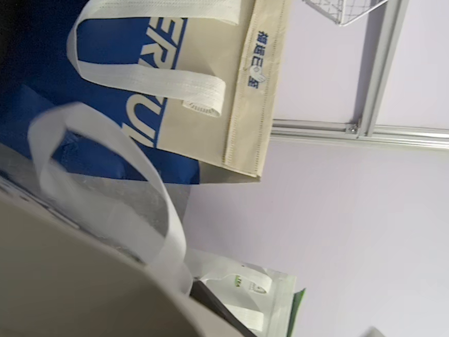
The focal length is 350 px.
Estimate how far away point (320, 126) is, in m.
0.854
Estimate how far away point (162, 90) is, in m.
0.267
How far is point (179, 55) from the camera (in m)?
0.293
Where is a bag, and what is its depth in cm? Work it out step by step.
Pixel: (179, 46)
Opposite edges: (16, 34), (277, 79)
Size in the image = sqrt((277 - 16)^2 + (79 - 34)^2) = 265 px
Real size: about 23.0 cm
Depth = focal length * real size / size in the image = 350 * 23.0 / 265 = 30.4 cm
